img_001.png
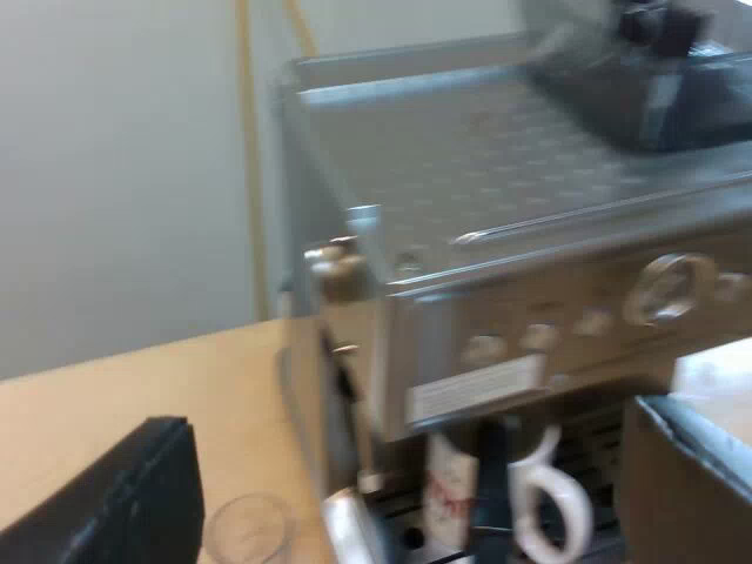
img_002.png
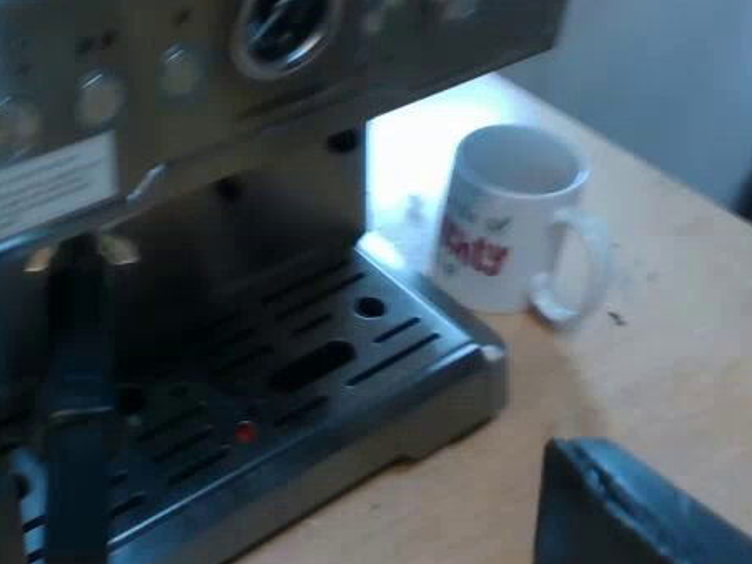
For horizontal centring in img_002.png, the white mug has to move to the left.
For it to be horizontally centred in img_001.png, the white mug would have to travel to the left.
